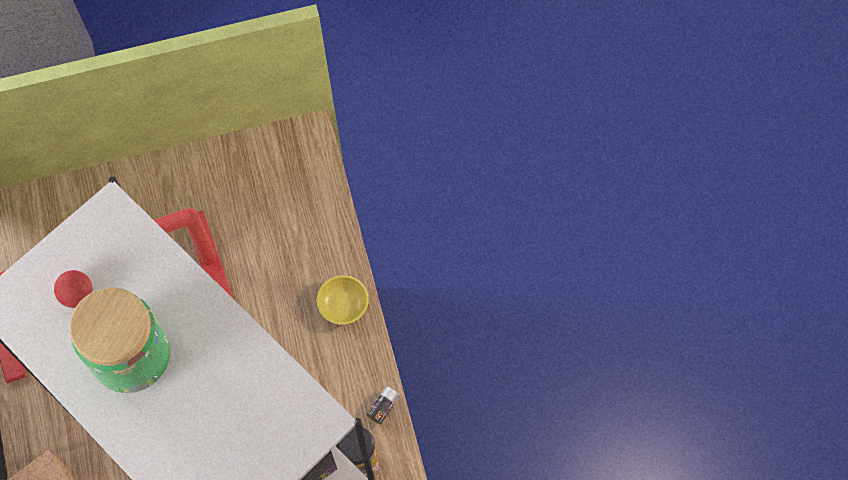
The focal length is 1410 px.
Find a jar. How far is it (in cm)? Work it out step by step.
Location: (119, 340)
Edge pixels: (84, 363), (154, 317)
Size in pixels = sqrt((154 - 84)**2 + (363 - 317)**2) = 84 px
Actual size ~ 8.1 cm
Depth = focal length * actual size / size in pixels = 1410 * 8.1 / 84 = 136.0 cm
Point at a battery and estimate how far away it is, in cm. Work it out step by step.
Location: (383, 405)
Edge pixels: (373, 419), (393, 390)
Size in pixels = sqrt((393 - 373)**2 + (419 - 390)**2) = 35 px
Actual size ~ 5.1 cm
Depth = focal length * actual size / size in pixels = 1410 * 5.1 / 35 = 205.5 cm
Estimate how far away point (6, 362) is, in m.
2.094
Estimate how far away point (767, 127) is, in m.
3.207
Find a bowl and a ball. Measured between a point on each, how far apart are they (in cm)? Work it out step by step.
Bowl: pixel (342, 299), depth ~ 213.0 cm
Ball: pixel (72, 288), depth ~ 146.4 cm
Gap in the image plane ~ 24.4 cm
Depth gap = 213.0 - 146.4 = 66.6 cm
Straight-line distance = sqrt(gap in the image plane**2 + depth gap**2) = sqrt(24.4**2 + 66.6**2) = 70.9 cm
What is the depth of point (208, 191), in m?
2.204
